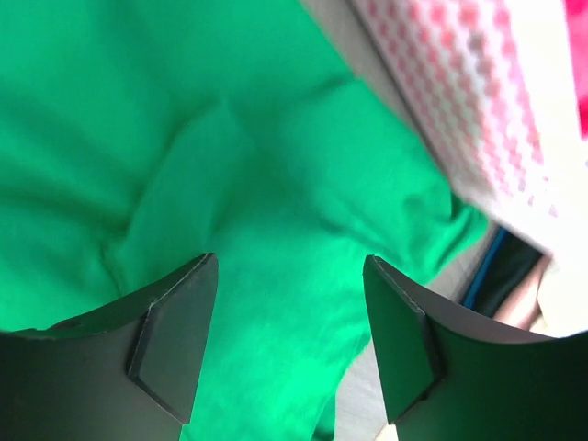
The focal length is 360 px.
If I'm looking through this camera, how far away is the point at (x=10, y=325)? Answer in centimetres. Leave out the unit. 13.0
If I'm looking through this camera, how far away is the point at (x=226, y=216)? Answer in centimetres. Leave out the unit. 16.2
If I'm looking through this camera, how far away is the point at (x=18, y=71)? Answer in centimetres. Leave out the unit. 10.9
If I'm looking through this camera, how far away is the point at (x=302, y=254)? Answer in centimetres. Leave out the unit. 19.4
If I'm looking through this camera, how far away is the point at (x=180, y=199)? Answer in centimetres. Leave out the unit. 14.8
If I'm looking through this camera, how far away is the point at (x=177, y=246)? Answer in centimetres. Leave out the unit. 15.2
